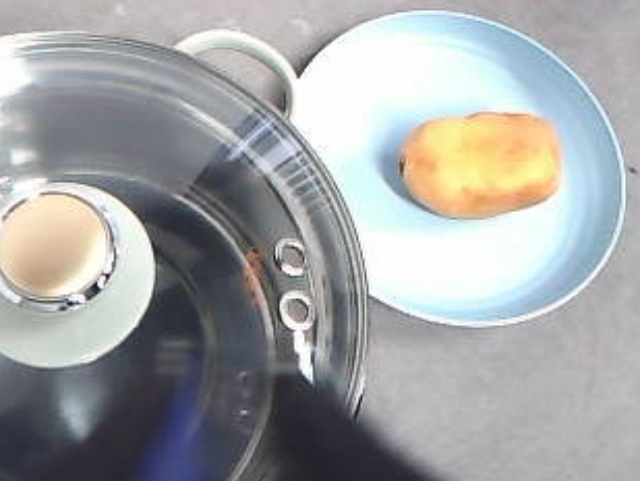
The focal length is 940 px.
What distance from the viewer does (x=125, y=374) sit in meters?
0.413

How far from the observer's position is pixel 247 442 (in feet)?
1.287

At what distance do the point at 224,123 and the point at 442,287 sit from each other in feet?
0.639

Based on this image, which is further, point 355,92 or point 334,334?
point 355,92

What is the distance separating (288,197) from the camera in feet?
1.328

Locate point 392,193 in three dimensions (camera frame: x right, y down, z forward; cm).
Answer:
(4.3, -2.8, 56.5)

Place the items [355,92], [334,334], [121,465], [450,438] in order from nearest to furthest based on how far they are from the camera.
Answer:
[121,465], [334,334], [450,438], [355,92]

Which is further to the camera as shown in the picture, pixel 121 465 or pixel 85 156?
pixel 85 156

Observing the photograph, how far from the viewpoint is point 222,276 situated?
411 millimetres

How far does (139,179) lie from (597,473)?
0.978 ft

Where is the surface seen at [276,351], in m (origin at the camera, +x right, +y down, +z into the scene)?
(-0.018, 0.046, 0.395)

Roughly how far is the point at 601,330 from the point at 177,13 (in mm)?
319

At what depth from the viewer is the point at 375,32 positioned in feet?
1.926

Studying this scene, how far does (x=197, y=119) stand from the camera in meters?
0.411

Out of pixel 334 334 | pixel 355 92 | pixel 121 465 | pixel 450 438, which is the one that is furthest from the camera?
pixel 355 92

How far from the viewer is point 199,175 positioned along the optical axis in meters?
0.414

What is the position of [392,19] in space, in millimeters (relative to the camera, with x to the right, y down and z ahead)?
(45, -137, 584)

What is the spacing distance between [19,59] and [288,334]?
0.547 feet

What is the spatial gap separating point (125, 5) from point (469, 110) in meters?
0.227

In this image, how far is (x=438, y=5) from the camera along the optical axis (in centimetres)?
62.5

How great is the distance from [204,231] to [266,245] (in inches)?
1.20

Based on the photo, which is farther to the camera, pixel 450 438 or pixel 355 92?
pixel 355 92

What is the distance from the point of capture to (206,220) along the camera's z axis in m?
0.414
